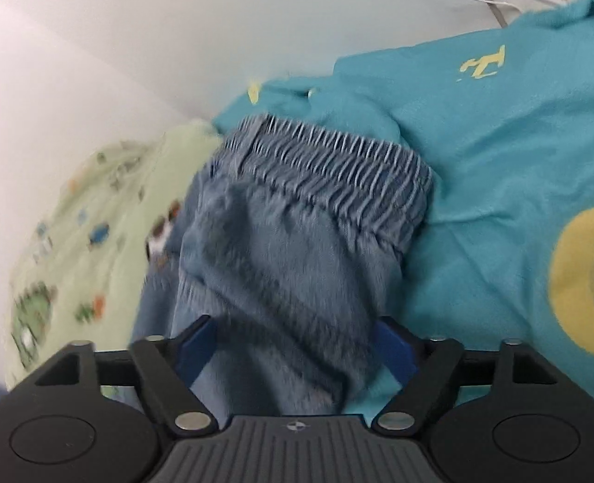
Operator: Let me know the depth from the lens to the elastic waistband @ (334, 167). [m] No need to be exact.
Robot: 0.17 metres
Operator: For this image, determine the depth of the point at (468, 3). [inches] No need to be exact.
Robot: 9 inches
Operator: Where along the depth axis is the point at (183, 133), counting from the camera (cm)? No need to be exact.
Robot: 45 centimetres
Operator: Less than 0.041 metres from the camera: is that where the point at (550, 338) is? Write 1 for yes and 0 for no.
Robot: 0
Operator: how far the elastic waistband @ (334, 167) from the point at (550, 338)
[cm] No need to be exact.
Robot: 13 centimetres
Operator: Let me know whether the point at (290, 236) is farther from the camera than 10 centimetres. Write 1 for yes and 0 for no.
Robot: 1
